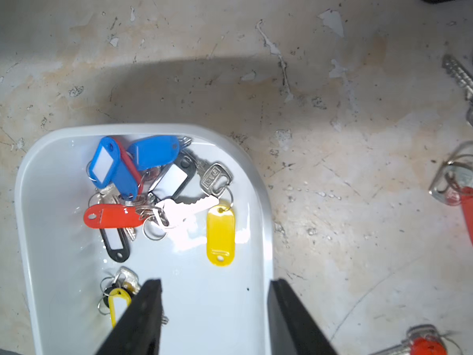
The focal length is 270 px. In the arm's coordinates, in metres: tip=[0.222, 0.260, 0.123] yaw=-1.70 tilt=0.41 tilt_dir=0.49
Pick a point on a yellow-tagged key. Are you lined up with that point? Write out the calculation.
Yellow-tagged key: at (220, 218)
Spot straight below the gripper: (241, 194)
Offset right in the image ≈ -0.015 m
Offset up in the image ≈ -0.019 m
Image right, in the arm's axes = (cos(yaw), sin(yaw)) = (cos(-1.70), sin(-1.70)) = (-0.129, -0.992)
Image up, in the arm's axes = (-sin(yaw), cos(yaw)) = (0.992, -0.129)
Move = offset right * image right + offset up * image up = -0.015 * (-0.129, -0.992) + (-0.019) * (0.992, -0.129) = (-0.017, 0.017) m
New position = tip + move = (0.222, 0.260) + (-0.017, 0.017) = (0.205, 0.277) m
Distance to move = sqrt((-0.017)^2 + 0.017^2) = 0.024 m
Lined up (within 0.02 m)? 0.024 >= 0.02, so no
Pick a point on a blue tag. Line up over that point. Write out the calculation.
Blue tag: at (154, 150)
Spot straight below the gripper: (241, 194)
Offset right in the image ≈ -0.066 m
Offset up in the image ≈ 0.030 m
Image right, in the arm's axes = (cos(yaw), sin(yaw)) = (cos(-1.70), sin(-1.70)) = (-0.129, -0.992)
Image up, in the arm's axes = (-sin(yaw), cos(yaw)) = (0.992, -0.129)
Move = offset right * image right + offset up * image up = -0.066 * (-0.129, -0.992) + 0.030 * (0.992, -0.129) = (0.038, 0.062) m
New position = tip + move = (0.222, 0.260) + (0.038, 0.062) = (0.260, 0.322) m
Distance to move = sqrt(0.038^2 + 0.062^2) = 0.073 m
Already lined up (within 0.02 m)? 0.073 >= 0.02, so no
